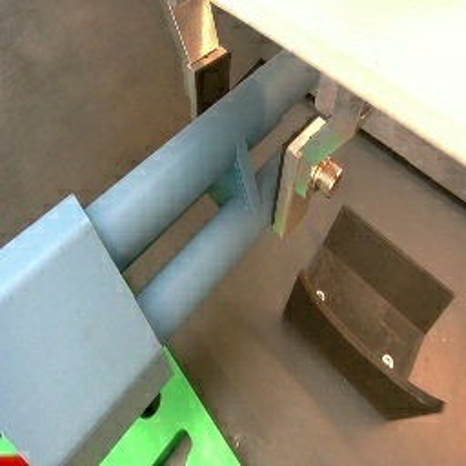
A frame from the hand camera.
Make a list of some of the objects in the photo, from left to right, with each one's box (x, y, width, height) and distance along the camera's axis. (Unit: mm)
- green plate: [0, 350, 238, 116]; 217 mm
- black plastic holder: [286, 206, 167, 213]; 295 mm

